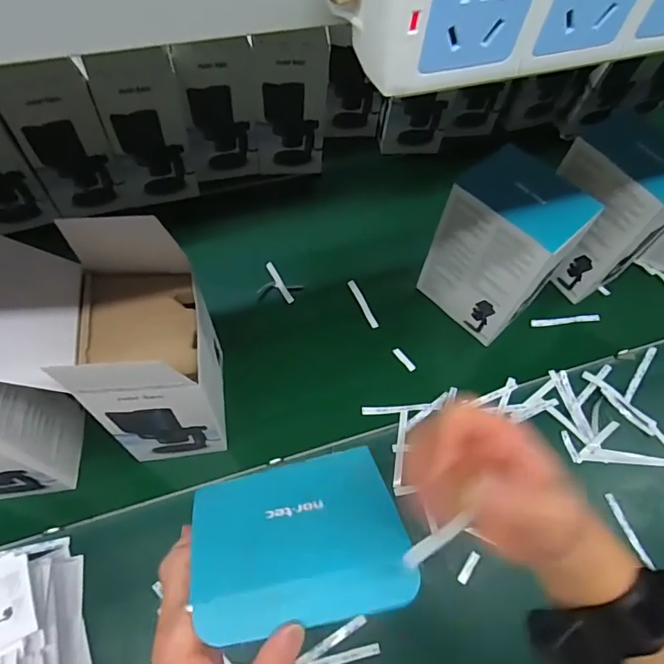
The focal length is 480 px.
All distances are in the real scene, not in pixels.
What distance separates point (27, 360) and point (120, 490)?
1.054ft

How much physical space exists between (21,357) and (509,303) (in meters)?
0.582

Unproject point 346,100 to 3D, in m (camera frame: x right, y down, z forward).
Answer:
(0.026, -0.426, 0.886)

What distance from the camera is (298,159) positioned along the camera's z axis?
0.857m

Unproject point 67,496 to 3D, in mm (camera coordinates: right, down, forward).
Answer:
(-384, 239, 698)

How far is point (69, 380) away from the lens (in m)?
0.408

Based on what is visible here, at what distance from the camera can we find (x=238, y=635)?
0.289 metres

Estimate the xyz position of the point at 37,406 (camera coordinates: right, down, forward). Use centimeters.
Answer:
(-32.1, 8.1, 52.4)

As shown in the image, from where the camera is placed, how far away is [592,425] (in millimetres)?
677

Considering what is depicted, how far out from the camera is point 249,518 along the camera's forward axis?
1.135 ft

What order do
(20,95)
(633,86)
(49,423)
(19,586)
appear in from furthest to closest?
(633,86) > (20,95) > (49,423) > (19,586)

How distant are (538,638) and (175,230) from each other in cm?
86.8

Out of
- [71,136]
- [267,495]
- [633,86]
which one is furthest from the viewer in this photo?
[633,86]

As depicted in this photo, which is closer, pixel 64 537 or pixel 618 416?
pixel 64 537

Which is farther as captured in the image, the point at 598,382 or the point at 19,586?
the point at 598,382

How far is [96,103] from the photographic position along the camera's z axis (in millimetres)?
661

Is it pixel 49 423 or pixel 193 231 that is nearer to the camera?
pixel 49 423

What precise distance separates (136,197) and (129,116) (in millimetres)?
152

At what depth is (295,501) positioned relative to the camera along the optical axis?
0.362m

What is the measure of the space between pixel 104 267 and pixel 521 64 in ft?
1.473

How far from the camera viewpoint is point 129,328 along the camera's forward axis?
48.3 cm

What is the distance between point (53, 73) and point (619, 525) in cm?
93.5

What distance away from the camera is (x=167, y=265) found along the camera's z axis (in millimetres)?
506
